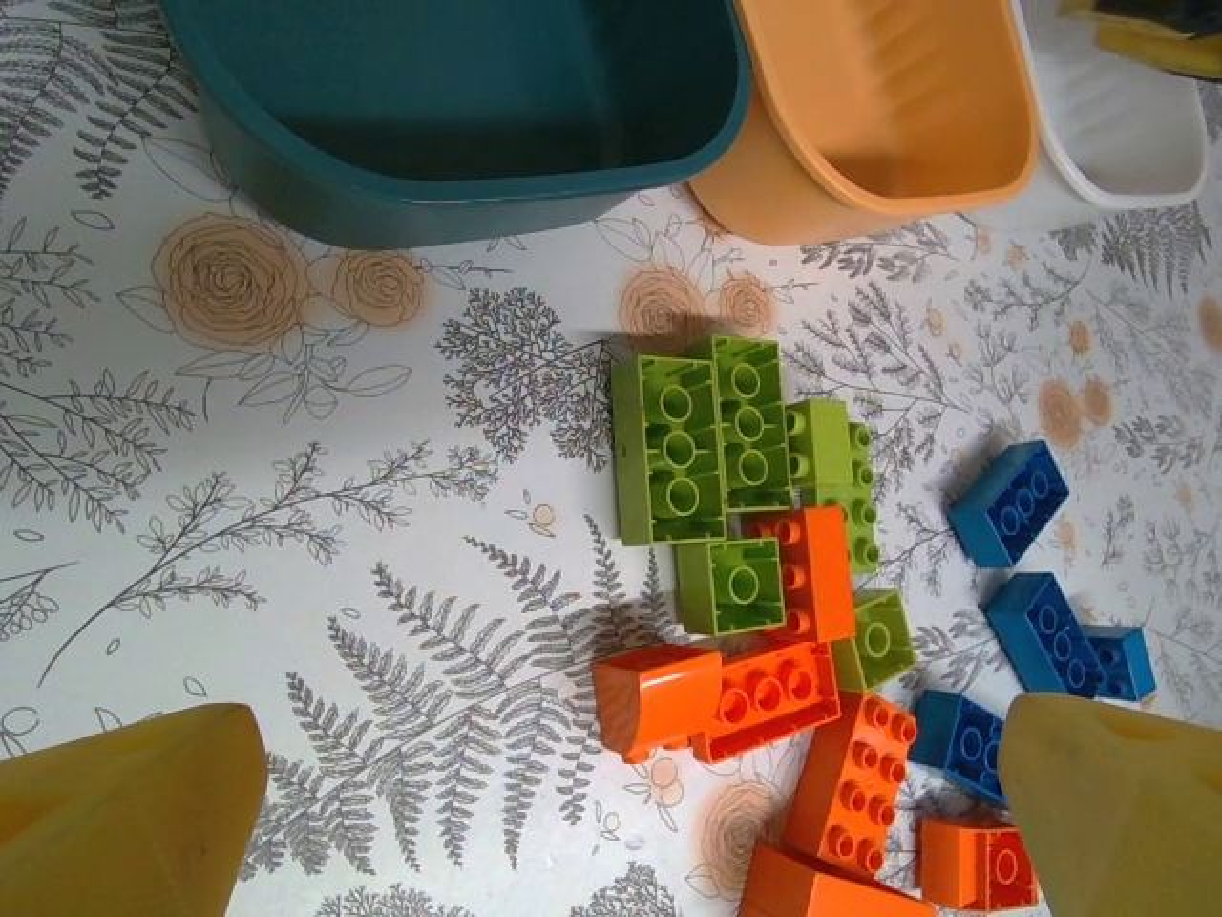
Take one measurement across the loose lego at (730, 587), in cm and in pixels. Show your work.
Actual size ≈ 3.8 cm
Edges: (677, 593), (782, 582)
Apparent size = sqrt((782 - 677)^2 + (593 - 582)^2) = 106 px
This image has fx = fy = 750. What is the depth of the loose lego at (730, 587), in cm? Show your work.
Depth = focal length * actual size / apparent size = 750 * 3.8 / 106 = 26.9 cm
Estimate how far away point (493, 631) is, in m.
0.236
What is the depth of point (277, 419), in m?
0.213
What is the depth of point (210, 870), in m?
0.083
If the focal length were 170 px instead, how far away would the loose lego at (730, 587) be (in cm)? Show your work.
Depth = focal length * actual size / apparent size = 170 * 3.8 / 106 = 6.1 cm
